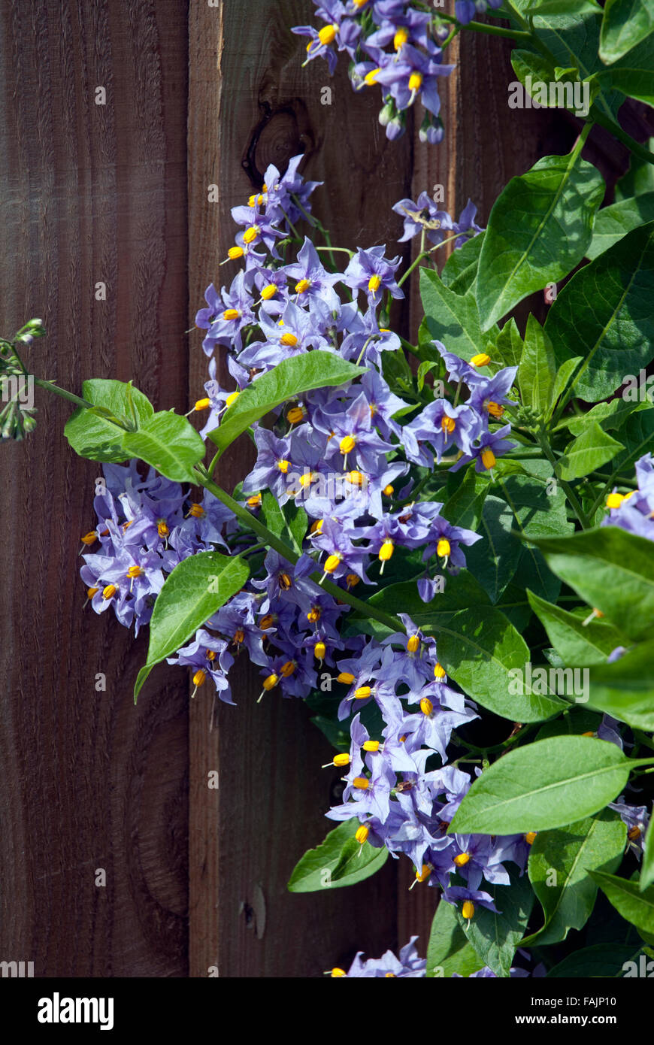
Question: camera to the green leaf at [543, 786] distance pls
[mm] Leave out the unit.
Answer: 571

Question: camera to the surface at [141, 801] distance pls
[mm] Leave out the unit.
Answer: 736

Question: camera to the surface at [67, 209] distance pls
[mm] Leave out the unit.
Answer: 665

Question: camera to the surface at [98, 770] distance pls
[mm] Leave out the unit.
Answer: 715

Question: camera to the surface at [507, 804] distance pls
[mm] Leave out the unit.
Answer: 566

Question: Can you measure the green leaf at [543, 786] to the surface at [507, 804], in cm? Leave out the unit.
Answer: 2

